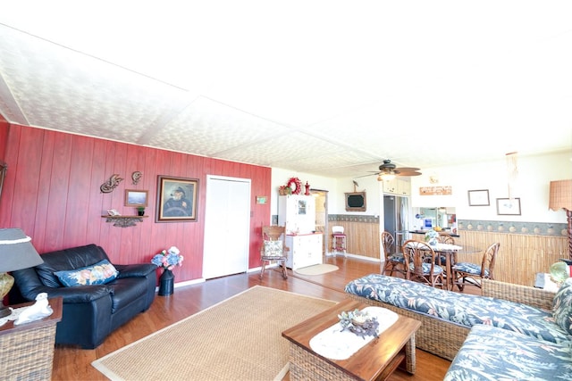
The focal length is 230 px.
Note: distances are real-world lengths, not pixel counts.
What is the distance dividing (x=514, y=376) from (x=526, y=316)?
94 centimetres

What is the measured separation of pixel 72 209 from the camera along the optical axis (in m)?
3.16

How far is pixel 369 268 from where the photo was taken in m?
5.53

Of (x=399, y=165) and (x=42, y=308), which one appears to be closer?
(x=42, y=308)

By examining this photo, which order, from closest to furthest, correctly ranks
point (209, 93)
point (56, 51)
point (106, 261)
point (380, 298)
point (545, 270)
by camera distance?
point (56, 51)
point (209, 93)
point (380, 298)
point (106, 261)
point (545, 270)

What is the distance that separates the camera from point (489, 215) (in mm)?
4559

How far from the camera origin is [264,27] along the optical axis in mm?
1268

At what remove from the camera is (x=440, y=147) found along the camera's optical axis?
364 cm

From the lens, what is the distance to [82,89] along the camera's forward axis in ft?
6.45

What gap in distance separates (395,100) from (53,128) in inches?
163

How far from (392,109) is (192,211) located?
12.1ft

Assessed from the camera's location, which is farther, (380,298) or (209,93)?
(380,298)

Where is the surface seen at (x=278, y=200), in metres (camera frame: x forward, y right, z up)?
(5.80, -0.19, -0.25)

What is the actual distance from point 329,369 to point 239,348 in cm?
113

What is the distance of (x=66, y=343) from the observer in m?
2.28

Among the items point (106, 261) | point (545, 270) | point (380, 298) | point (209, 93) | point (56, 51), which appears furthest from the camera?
point (545, 270)

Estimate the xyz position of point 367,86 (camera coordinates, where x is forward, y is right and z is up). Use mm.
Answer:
(1865, 659, 835)

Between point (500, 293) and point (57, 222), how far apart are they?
5257 mm

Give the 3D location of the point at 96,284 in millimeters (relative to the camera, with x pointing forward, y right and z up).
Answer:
(2631, -2148, -1066)

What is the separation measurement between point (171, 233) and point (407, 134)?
404 cm

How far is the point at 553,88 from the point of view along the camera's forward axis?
185 cm

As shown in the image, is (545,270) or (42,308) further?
(545,270)

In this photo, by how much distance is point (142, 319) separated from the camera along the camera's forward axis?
111 inches
